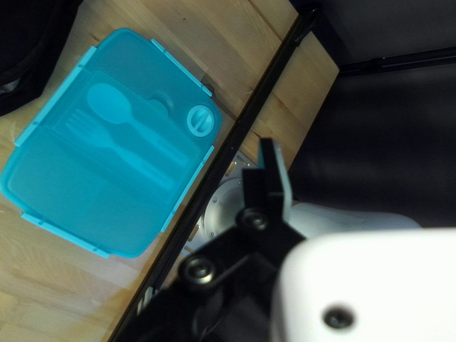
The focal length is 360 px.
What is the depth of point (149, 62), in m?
0.426
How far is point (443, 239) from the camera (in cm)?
7.7
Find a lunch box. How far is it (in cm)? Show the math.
Location: (107, 155)
Edges: (52, 232), (185, 67)
Span in pixels = sqrt((185 - 52)^2 + (232 - 67)^2) = 212 px
True span ≈ 24.2 cm
Distance from the camera = focal length * true span / span in pixels = 360 * 24.2 / 212 = 41.1 cm
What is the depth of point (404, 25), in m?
0.757
